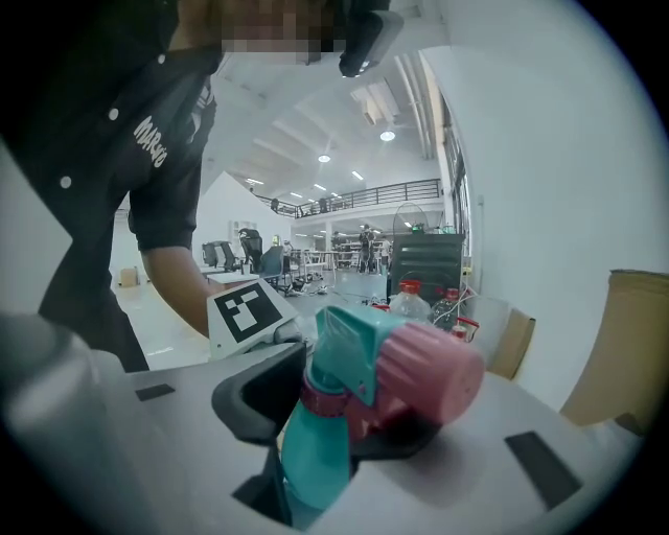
Depth comparison of the spot at pixel [284, 125] and the spot at pixel [252, 241]: the farther is the spot at pixel [284, 125].
Along the optical axis, the spot at pixel [276, 181] is offset behind the spot at pixel [395, 155] by 1.17 meters.
Comparing the spot at pixel [255, 303] with the spot at pixel [297, 227], the nearer to the camera is the spot at pixel [255, 303].
The distance between the camera and the spot at pixel [245, 213] comes out to 4.98 meters.
